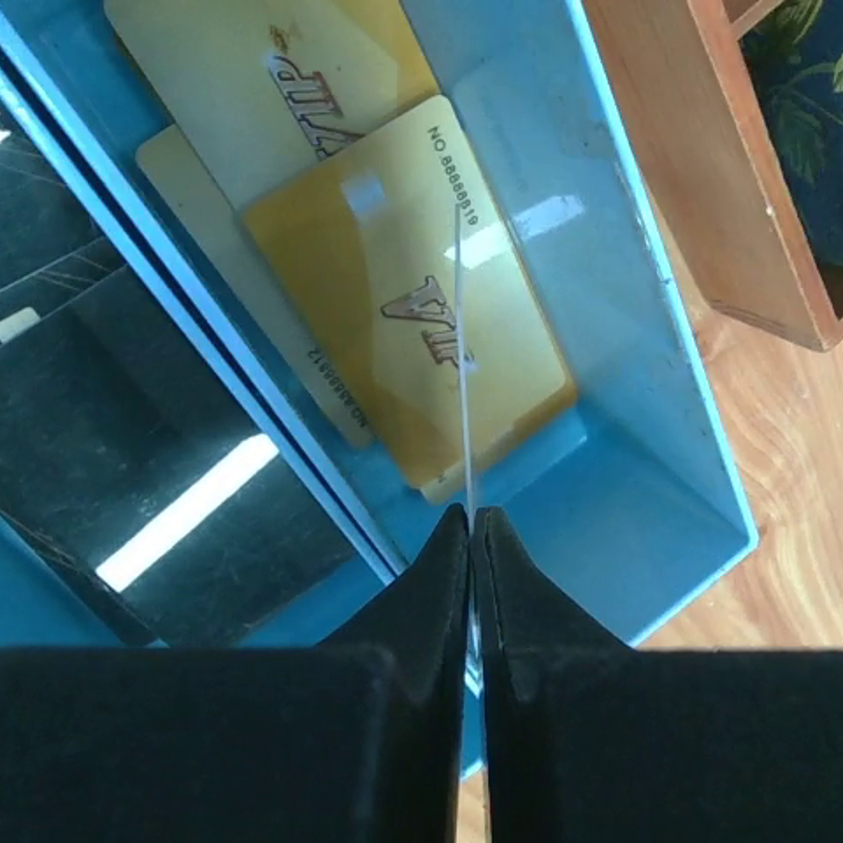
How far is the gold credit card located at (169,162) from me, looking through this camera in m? 0.152 m from the camera.
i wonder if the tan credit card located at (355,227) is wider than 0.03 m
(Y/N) Y
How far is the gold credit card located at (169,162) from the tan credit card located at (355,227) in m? About 0.040 m apart.
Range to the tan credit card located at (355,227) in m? The camera is 0.170 m from the tan credit card located at (355,227).
